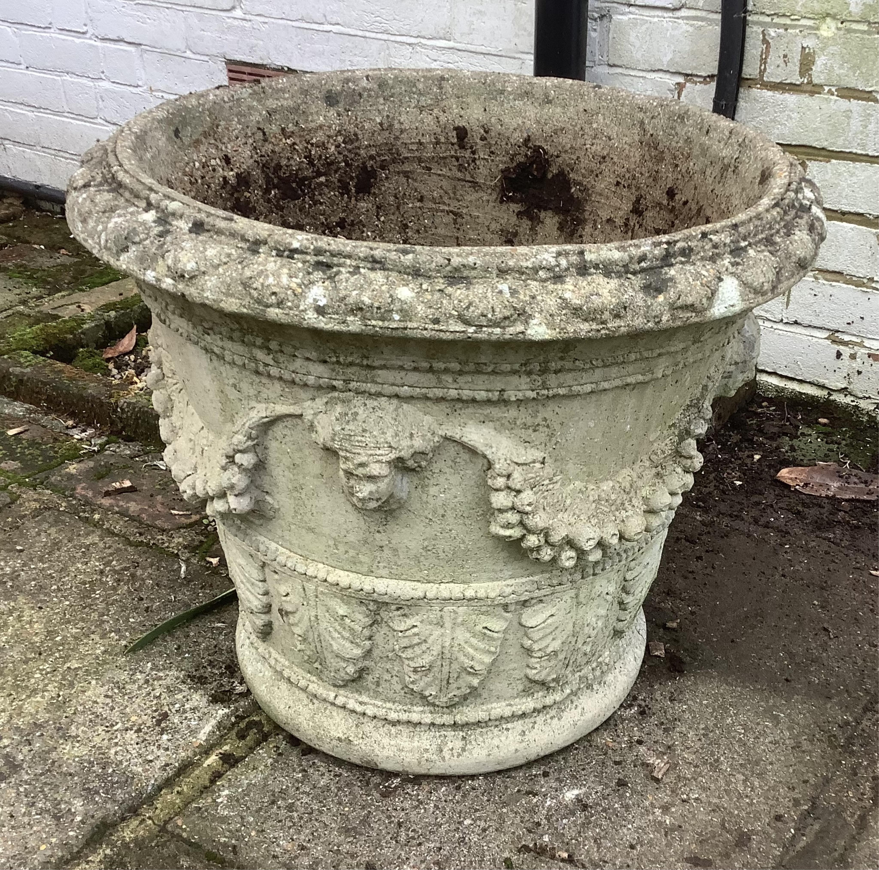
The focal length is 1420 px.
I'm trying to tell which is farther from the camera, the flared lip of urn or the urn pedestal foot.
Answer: The urn pedestal foot.
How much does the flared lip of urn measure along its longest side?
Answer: 2.0 feet.
